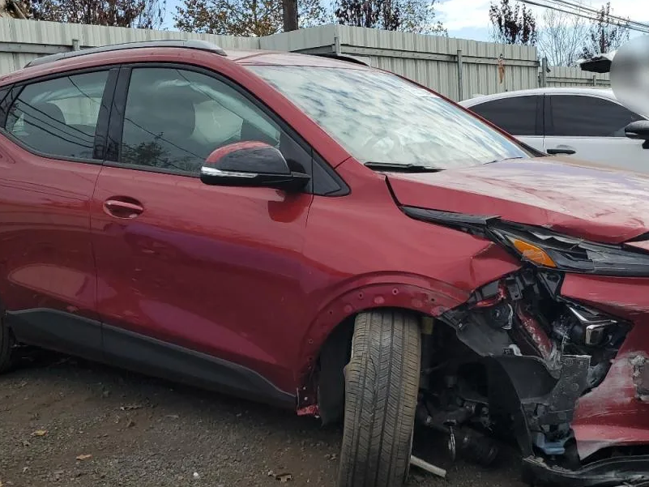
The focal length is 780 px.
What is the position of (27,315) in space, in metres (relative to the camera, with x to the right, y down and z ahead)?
(-1.55, 0.38, 4.15)

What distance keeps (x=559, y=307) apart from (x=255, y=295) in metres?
1.21

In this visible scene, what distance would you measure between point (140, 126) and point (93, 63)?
57 cm

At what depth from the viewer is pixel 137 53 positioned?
3912 mm

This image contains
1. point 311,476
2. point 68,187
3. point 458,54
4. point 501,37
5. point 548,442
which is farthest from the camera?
point 501,37

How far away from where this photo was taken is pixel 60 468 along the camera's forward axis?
3.45 metres

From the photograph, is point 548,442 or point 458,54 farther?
point 458,54

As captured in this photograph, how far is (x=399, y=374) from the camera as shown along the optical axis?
2.72 meters

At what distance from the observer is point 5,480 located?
3.38 metres

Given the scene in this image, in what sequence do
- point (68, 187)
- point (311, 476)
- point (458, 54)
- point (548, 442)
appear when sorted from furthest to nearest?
point (458, 54), point (68, 187), point (311, 476), point (548, 442)

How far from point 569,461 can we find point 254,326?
4.34 ft

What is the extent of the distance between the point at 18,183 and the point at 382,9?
1072 inches

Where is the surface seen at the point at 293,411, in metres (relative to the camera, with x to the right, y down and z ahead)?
(-0.13, 0.70, 3.25)

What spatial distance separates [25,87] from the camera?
4427 mm

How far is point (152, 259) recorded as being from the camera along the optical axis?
3.49 m

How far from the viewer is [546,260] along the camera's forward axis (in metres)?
2.63

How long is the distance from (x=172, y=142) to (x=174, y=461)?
1.44 m

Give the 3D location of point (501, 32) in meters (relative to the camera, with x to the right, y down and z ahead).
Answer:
(7.47, -8.92, 32.98)

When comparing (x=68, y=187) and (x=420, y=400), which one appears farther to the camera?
(x=68, y=187)

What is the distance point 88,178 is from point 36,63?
114cm

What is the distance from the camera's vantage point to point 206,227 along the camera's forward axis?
3304 mm

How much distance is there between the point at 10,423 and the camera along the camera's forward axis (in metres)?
3.99
